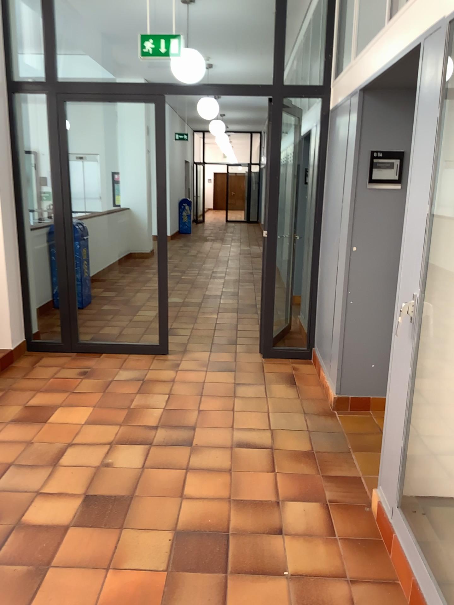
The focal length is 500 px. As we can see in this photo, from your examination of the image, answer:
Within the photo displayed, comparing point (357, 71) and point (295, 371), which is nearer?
point (357, 71)

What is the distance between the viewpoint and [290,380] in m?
4.13

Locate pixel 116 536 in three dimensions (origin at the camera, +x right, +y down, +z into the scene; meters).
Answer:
(-0.50, 1.09, 2.27)

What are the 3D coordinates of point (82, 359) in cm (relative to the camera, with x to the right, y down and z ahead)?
(-128, 57, 448)

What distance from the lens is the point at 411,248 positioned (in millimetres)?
2041

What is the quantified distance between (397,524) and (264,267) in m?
2.74

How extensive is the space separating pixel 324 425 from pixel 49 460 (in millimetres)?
1739

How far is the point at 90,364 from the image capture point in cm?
438

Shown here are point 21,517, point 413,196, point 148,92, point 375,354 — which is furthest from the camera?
point 148,92

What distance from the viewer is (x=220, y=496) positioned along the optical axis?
8.45 ft

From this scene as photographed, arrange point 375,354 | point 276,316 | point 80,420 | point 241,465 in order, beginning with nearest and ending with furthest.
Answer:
point 241,465, point 80,420, point 375,354, point 276,316

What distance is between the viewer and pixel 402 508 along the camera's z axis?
7.73ft

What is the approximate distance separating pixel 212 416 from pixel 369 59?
2.41 meters

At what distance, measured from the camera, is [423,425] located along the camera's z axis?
7.64ft

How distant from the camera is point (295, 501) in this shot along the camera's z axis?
2.56 metres

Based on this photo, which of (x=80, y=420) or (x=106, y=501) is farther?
(x=80, y=420)

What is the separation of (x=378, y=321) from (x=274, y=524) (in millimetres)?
1679

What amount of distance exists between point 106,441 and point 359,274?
1990 millimetres

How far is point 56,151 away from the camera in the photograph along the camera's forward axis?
4332 millimetres

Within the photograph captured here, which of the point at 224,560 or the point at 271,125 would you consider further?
the point at 271,125

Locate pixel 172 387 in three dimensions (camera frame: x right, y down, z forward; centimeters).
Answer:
(-42, 72, 394)

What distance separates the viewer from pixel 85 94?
4.18 m

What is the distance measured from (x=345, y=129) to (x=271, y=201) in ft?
3.78
